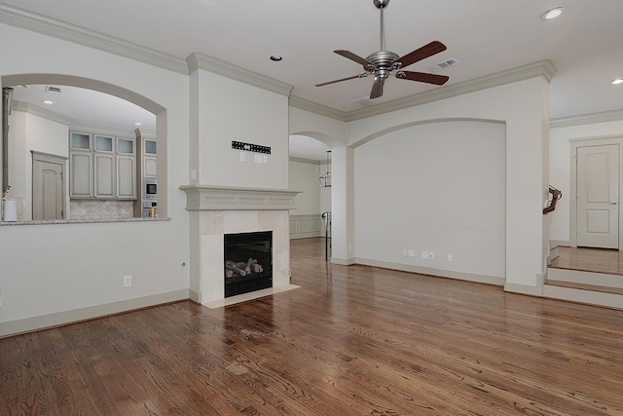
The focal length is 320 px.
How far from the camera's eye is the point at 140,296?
394 centimetres

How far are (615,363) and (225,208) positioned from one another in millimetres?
4144

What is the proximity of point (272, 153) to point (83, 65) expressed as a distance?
2.46 metres

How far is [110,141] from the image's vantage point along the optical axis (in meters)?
7.55

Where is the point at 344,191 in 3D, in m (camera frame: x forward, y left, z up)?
(6.88, -0.69, 0.35)

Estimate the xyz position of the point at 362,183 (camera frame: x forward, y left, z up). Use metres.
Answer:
(6.88, -1.08, 0.52)

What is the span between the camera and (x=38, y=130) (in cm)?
606

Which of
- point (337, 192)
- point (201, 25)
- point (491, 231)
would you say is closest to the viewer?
point (201, 25)

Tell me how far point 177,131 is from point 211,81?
788 millimetres

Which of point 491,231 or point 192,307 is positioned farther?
point 491,231

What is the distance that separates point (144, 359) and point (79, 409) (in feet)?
2.11

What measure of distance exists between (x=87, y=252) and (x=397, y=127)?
5.16 meters

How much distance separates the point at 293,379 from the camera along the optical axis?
7.72 feet

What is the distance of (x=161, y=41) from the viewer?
3746 millimetres

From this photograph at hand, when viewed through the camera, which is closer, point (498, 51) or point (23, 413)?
point (23, 413)

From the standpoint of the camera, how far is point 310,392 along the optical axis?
7.20 feet

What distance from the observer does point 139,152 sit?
7887 mm

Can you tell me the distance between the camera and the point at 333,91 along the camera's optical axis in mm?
5301

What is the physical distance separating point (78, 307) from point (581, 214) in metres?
9.01

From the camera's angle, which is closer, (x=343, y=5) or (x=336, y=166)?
(x=343, y=5)

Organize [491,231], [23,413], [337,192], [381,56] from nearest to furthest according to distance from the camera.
1. [23,413]
2. [381,56]
3. [491,231]
4. [337,192]

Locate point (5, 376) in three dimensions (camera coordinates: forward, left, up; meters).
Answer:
(2.38, 2.25, -1.24)

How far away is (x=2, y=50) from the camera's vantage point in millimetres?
3086
